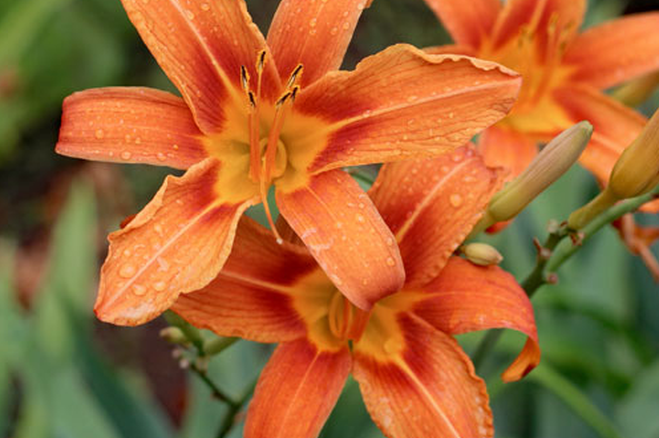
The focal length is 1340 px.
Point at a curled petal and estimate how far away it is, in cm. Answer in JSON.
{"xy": [407, 105], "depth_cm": 29.9}
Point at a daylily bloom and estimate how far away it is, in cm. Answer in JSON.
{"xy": [263, 122], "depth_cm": 32.7}
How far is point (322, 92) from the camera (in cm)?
31.1
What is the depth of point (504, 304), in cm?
30.7
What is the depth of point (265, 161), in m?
0.310
